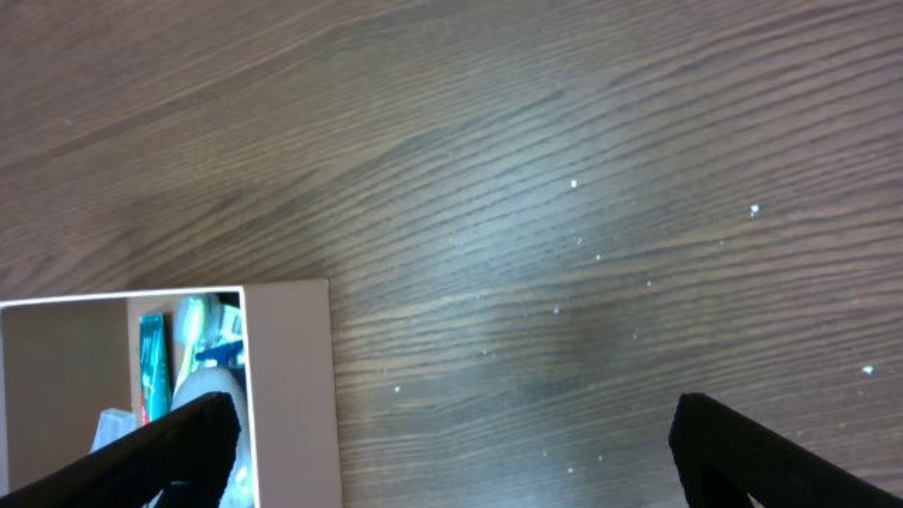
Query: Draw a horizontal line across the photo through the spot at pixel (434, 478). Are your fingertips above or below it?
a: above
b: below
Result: a: above
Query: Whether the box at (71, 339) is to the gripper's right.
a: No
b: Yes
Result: a: No
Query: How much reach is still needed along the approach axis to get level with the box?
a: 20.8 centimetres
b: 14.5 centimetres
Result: a: 20.8 centimetres
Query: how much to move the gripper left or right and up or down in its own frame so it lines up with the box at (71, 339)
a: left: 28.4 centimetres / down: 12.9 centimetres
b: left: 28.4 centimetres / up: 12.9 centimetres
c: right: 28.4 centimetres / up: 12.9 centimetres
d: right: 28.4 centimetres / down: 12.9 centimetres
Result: a: left: 28.4 centimetres / down: 12.9 centimetres
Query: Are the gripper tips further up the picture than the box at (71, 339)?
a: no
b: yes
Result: a: no
